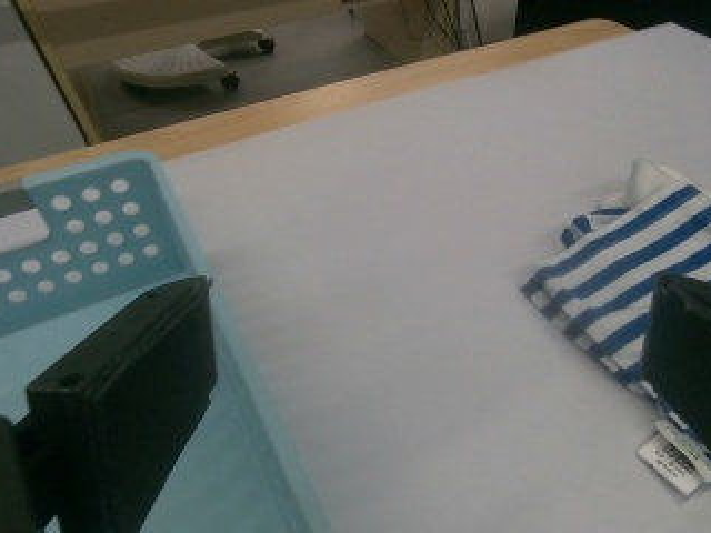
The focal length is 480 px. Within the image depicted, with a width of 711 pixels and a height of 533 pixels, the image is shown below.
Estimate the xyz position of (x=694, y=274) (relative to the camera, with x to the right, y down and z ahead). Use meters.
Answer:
(0.195, 0.005, 0.268)

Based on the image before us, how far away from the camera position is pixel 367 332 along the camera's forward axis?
277mm

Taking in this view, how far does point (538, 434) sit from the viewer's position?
0.229m

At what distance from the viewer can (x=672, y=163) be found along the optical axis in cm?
37.3

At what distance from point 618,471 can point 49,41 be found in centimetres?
143.6

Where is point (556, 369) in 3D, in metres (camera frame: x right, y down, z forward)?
(0.107, 0.055, 0.253)

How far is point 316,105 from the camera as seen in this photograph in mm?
503

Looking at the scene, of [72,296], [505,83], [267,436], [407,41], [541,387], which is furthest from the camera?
[407,41]

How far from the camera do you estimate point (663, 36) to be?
0.542 m

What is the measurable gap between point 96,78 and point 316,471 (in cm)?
209.9

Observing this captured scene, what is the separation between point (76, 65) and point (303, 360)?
4.299 feet

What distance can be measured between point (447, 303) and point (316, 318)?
0.258 ft

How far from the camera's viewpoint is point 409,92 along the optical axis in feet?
1.692

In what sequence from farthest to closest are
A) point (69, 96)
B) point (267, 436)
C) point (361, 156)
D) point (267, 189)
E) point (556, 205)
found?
point (69, 96) → point (361, 156) → point (267, 189) → point (556, 205) → point (267, 436)

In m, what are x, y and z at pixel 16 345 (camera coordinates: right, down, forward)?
(-0.192, 0.045, 0.280)

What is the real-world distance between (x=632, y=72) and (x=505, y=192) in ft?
0.843

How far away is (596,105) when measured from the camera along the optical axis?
439mm

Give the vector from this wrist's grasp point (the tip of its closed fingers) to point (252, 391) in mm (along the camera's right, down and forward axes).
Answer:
(-49, 34, 48)

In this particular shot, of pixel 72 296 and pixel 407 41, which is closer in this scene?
pixel 72 296

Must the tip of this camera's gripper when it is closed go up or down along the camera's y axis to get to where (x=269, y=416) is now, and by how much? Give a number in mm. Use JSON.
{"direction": "down", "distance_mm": 41}

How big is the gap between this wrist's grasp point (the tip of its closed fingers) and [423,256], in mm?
205

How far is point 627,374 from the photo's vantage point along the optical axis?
0.236m

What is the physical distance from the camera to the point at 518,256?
1.020 ft

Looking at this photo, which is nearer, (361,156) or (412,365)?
(412,365)

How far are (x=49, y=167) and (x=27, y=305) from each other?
217 millimetres

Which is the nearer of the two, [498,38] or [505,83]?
[505,83]

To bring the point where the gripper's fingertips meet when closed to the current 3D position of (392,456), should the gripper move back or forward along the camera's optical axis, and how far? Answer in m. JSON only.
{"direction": "forward", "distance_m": 0.114}
